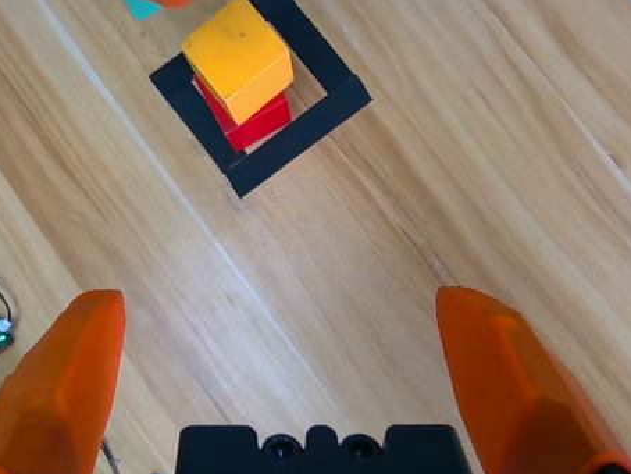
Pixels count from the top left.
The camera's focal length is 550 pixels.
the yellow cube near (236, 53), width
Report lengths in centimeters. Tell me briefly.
Probably around 4.2 cm.
